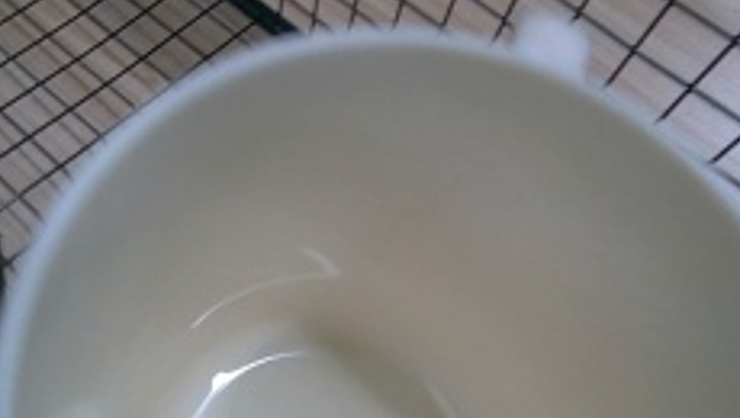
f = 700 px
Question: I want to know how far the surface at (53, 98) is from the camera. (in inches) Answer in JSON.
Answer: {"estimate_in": 7.3}

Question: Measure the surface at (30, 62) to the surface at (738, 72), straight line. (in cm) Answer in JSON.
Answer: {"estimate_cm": 21.7}

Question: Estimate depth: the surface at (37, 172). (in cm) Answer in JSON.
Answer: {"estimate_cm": 17.4}

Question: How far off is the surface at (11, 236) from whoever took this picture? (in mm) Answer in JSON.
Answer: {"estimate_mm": 164}

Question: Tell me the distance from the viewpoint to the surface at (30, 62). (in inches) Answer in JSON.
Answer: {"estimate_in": 7.4}

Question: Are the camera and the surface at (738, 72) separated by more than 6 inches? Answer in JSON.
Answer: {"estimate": true}

